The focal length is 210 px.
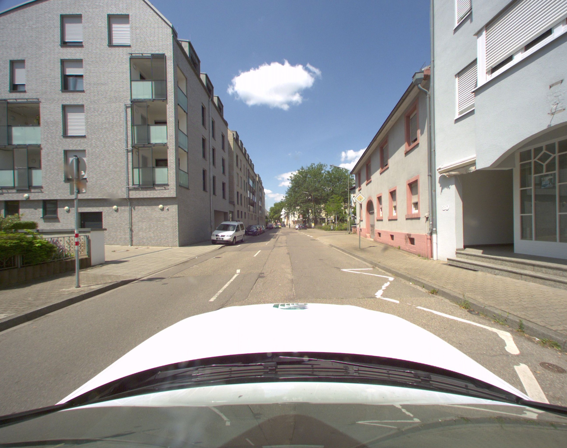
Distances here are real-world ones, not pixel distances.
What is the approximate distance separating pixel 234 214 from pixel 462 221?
26.8 m

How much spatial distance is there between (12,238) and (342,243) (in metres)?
14.3

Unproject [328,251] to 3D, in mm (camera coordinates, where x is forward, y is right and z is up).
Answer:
(11379, 2174, -1541)

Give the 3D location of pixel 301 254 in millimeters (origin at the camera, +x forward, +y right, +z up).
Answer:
(10578, 674, -1543)

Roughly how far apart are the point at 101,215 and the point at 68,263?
9247mm

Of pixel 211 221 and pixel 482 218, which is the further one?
pixel 211 221

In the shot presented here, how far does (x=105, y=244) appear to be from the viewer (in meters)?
8.49

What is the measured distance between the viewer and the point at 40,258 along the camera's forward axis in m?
6.20

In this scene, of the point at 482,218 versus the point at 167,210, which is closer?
the point at 482,218

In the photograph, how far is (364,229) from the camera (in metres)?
19.3

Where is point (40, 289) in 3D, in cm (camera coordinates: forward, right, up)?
(513, -598, -159)

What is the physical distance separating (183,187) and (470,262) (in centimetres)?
1599

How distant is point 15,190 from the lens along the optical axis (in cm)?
1362

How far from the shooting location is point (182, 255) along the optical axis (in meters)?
11.1

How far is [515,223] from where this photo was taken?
702 centimetres

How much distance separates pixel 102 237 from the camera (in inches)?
327

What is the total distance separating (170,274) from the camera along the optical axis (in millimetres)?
7088

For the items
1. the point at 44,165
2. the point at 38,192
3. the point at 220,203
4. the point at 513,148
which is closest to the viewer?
the point at 513,148

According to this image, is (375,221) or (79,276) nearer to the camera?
(79,276)

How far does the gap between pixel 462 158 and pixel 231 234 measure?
13871 millimetres

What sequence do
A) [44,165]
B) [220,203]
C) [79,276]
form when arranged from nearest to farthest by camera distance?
[79,276] → [44,165] → [220,203]

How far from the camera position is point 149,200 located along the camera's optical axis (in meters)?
14.0

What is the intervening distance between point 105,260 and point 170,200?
20.7 ft
